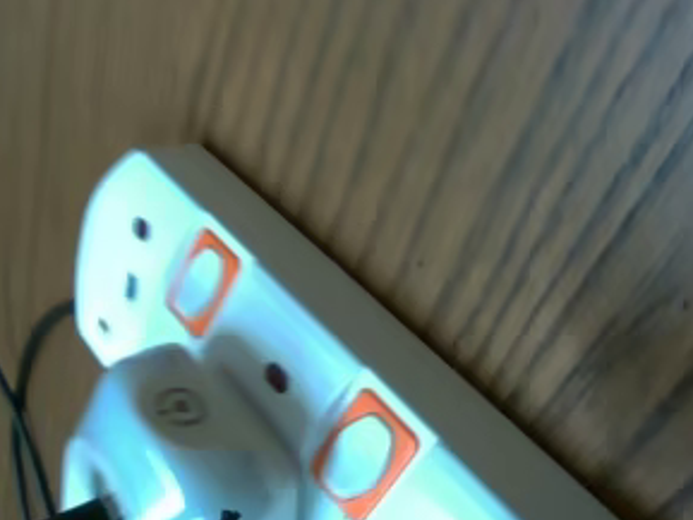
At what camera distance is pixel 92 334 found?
0.216 metres

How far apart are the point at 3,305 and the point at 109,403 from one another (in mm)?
237

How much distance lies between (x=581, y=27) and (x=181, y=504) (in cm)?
9.9

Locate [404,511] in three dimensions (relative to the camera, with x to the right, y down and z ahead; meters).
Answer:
(0.010, 0.044, 0.137)

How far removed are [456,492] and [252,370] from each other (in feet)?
0.159

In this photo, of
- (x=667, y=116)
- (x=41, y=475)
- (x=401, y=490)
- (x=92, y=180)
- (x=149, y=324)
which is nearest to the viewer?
(x=667, y=116)

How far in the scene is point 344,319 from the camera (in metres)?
0.154

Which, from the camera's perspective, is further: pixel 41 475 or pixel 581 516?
pixel 41 475

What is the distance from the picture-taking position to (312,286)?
6.28 inches

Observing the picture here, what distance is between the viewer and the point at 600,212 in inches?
5.02

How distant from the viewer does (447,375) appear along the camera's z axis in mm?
149

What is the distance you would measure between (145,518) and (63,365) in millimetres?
190

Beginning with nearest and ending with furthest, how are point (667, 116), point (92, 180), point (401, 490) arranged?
point (667, 116) < point (401, 490) < point (92, 180)

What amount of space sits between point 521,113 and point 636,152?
20 mm

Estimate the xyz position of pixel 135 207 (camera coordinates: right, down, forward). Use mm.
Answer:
(-51, -13, 185)

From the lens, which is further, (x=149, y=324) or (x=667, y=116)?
(x=149, y=324)

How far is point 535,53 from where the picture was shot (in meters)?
0.131

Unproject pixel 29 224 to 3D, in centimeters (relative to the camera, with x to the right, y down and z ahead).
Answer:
(-12.8, -1.5, 30.2)

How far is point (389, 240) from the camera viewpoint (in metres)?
0.159

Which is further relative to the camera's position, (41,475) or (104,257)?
(41,475)

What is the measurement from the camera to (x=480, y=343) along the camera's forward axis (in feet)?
0.483

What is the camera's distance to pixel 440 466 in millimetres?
135

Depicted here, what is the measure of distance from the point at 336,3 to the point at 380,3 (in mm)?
12
